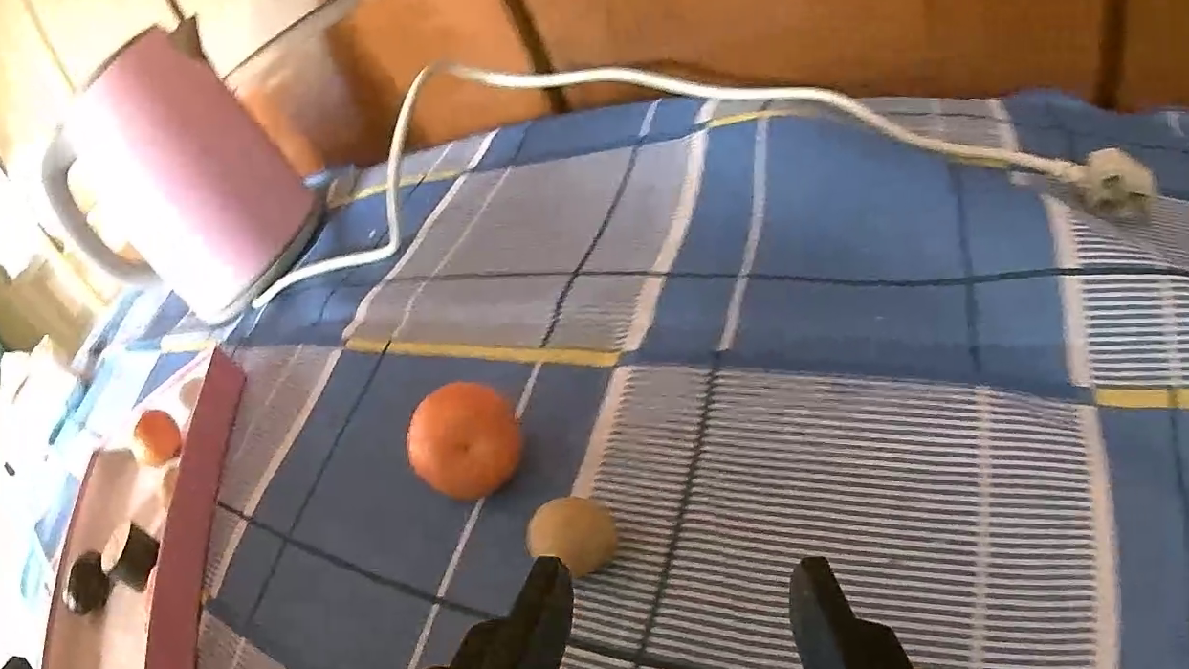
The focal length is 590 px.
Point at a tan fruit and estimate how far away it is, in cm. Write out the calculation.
Pixel: (573, 533)
Endpoints: (534, 513), (615, 553)
Size in pixels = sqrt((615 - 534)^2 + (553 - 513)^2) = 90 px
True size ≈ 2.7 cm
Depth = focal length * true size / size in pixels = 590 * 2.7 / 90 = 17.7 cm
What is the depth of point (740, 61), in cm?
33.1
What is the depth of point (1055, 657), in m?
0.129
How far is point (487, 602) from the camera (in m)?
0.183
